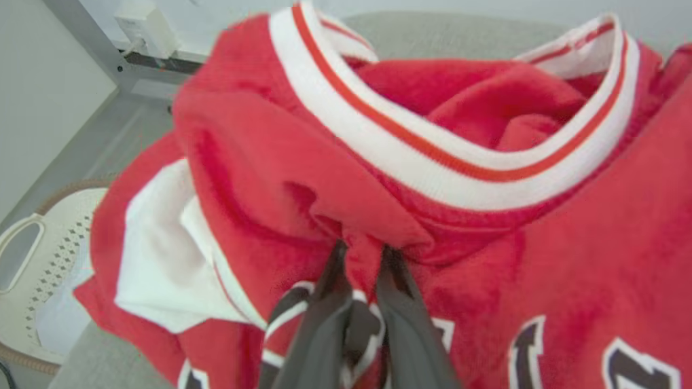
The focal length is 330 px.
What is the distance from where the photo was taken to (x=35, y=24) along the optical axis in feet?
1.814

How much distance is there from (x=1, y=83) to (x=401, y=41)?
66.8 centimetres

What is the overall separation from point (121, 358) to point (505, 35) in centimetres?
26.2

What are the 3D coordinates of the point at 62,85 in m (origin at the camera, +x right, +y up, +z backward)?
(-0.519, 0.201, -0.618)

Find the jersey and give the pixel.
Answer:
(534, 235)

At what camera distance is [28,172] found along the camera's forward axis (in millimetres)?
604

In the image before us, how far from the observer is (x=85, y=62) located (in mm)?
641

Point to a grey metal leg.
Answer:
[79,24]

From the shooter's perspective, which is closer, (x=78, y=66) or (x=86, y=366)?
(x=86, y=366)

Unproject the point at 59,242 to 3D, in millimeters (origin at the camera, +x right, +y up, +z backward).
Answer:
(-388, -64, -457)

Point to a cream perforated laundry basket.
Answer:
[24,269]

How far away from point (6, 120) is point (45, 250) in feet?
0.909

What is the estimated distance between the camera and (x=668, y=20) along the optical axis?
1.116 feet

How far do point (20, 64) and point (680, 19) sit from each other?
917mm

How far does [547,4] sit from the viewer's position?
0.390 meters

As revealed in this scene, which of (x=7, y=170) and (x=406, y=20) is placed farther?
(x=7, y=170)

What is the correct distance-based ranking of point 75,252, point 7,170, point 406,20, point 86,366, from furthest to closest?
1. point 7,170
2. point 75,252
3. point 406,20
4. point 86,366

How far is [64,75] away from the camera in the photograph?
0.616 meters

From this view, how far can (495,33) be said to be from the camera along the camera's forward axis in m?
0.211

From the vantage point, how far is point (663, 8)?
1.095 feet
